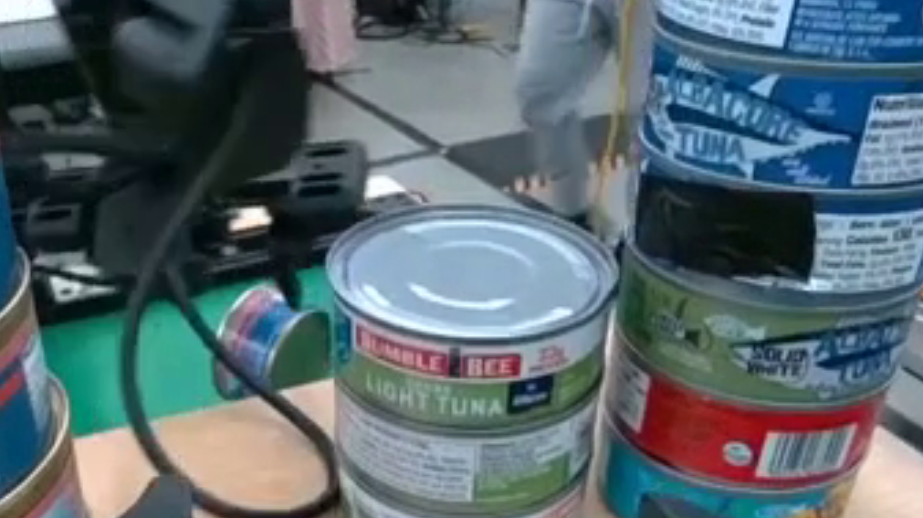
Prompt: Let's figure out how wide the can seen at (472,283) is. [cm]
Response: 7.4 centimeters

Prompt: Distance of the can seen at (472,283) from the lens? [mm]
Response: 252 millimeters

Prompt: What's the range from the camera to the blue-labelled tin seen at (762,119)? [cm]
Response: 21.3 centimeters

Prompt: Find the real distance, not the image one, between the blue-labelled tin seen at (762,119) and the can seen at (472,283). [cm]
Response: 8.4 centimeters

